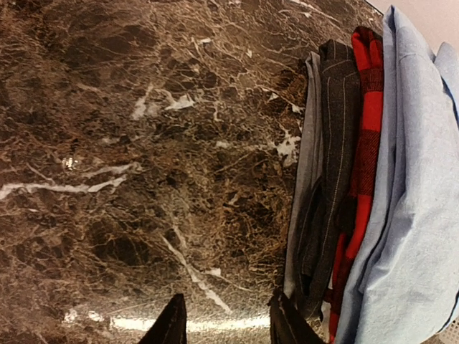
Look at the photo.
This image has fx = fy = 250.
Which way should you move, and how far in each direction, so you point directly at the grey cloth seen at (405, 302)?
0.099 metres to the right / 0.019 metres down

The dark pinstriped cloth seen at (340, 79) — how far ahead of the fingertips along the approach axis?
0.105 metres

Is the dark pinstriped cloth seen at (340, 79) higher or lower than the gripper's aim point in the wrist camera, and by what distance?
0.086 metres up

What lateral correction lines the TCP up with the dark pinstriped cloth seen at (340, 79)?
0.080 metres to the right

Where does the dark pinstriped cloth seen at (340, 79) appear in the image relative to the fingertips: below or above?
above

